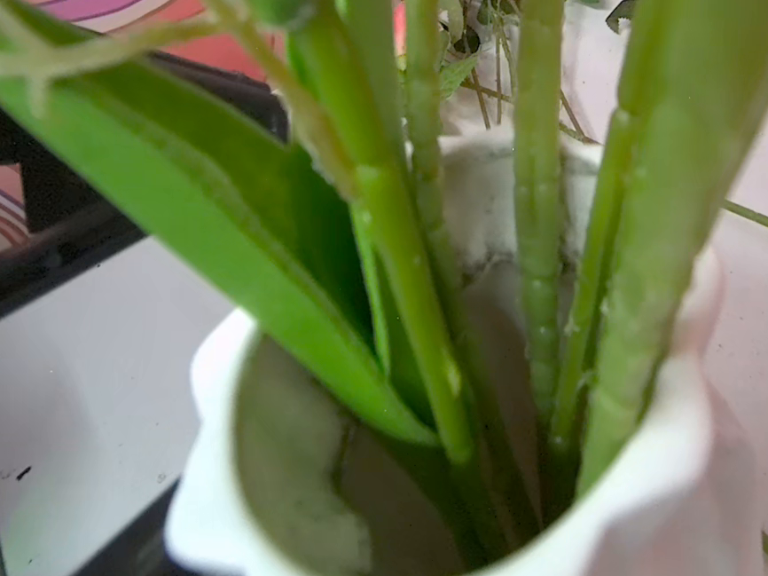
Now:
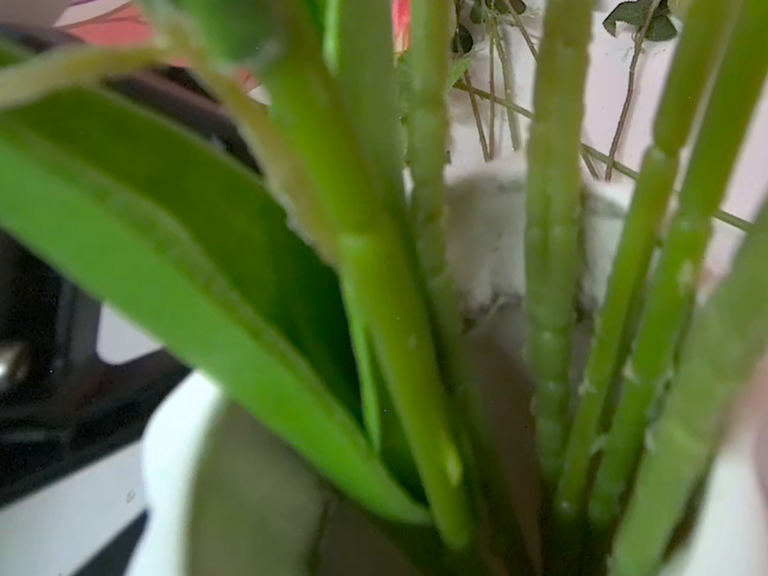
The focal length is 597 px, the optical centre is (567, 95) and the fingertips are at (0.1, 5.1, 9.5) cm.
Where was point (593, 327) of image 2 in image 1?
[576, 274]
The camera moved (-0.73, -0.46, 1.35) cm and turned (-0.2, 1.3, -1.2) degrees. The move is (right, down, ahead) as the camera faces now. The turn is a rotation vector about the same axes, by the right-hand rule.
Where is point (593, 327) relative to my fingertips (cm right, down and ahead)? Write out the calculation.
Same point in image 1: (576, 274)
Lens distortion: small
With the camera's turn undone = (576, 274) rotated by (0.2, -1.3, 1.2) degrees = (559, 272)
Disparity in y = 272 - 327 = -55 px
Pixels from centre = 272 - 95 = 177 px
Depth = (focal length · move down - pixels from centre · move ahead) / disparity = (597 · (-0.46) - 177 · 1.35) / (-55) = (-274.62 - 238.95) / (-55) = -513.57 / (-55) = 9.3 cm
Right of the camera ≈ 0.4 cm
Down from the camera ≈ 3.4 cm
From the fingertips = (right, down, depth) - fingertips = (0.4, 3.4, 9.3) - (0.1, 5.1, 9.5) = (0.3, -1.7, -0.2) cm
Would closing now pinch that exact spot? maybe
